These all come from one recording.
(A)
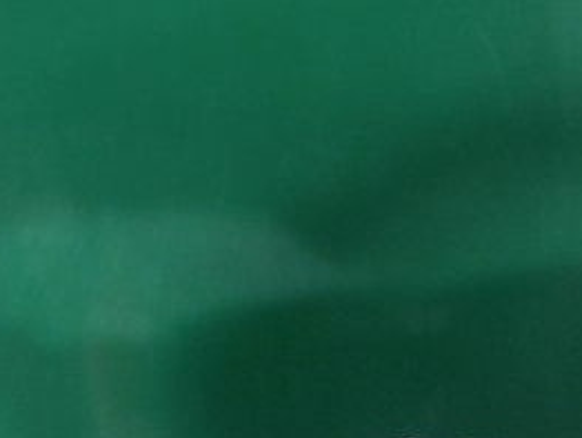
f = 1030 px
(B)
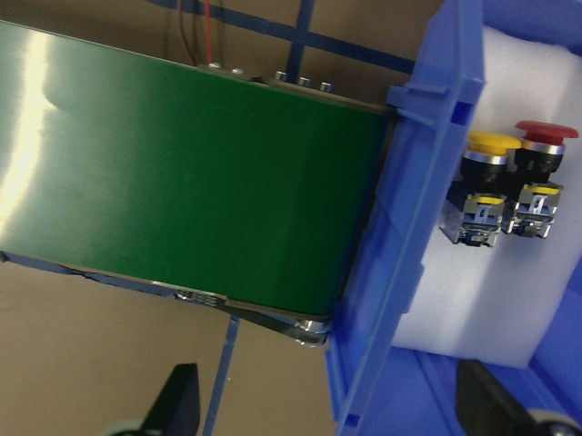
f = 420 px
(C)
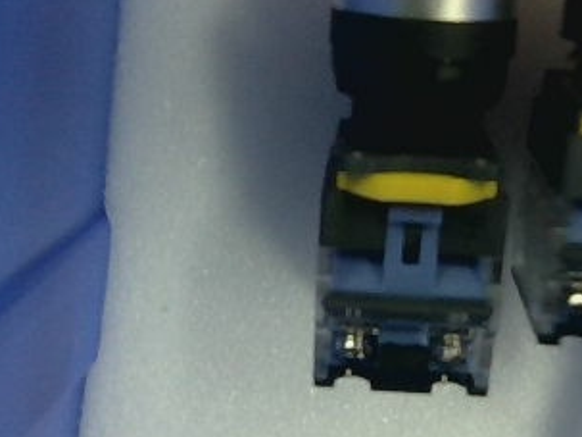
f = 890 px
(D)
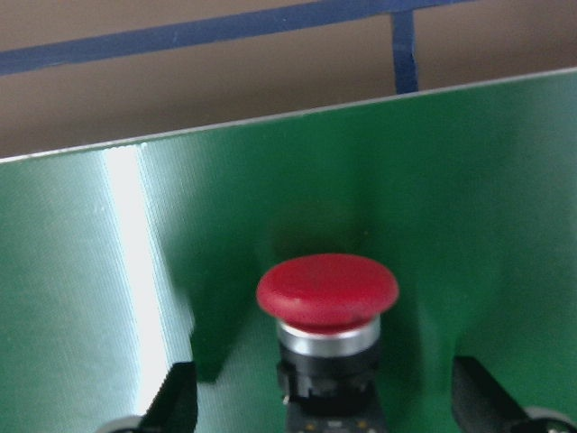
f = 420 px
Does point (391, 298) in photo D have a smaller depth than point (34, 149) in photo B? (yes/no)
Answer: yes
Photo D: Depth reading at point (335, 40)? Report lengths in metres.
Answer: 0.182
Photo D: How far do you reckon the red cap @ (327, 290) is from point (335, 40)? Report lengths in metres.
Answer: 0.118
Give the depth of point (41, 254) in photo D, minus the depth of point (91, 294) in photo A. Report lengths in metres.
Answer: -0.069
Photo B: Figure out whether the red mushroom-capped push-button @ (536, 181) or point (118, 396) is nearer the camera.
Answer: red mushroom-capped push-button @ (536, 181)
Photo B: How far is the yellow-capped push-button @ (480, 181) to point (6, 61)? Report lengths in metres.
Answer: 0.315
